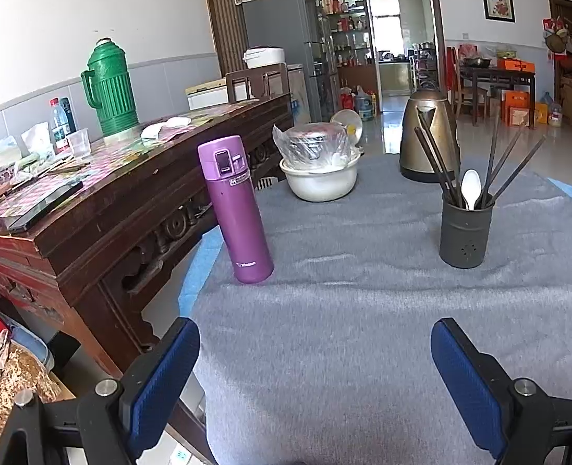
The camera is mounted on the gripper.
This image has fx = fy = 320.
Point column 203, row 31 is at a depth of 218.6 cm.
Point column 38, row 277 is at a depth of 36.1 cm.
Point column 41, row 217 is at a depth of 35.8 cm.
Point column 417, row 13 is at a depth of 364.4 cm.
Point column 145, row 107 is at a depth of 172.8 cm.
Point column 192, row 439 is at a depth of 58.6 cm.
